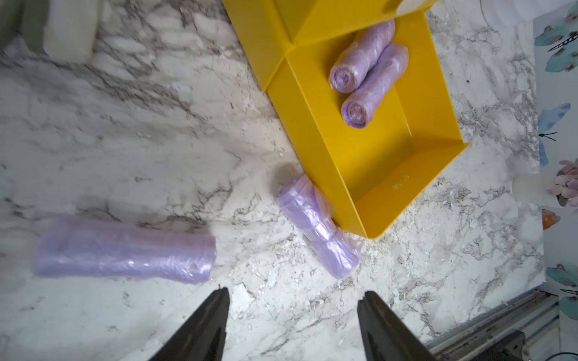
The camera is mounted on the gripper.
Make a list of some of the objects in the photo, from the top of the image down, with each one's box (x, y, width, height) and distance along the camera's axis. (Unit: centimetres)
- yellow box: [224, 0, 245, 238], 25.3 cm
- purple plastic bag roll: [329, 20, 66, 74], 20.1 cm
- purple plastic bag roll: [341, 43, 68, 85], 21.7 cm
- purple plastic bag roll: [276, 174, 84, 105], 18.9 cm
- purple plastic bag roll: [35, 216, 181, 68], 12.6 cm

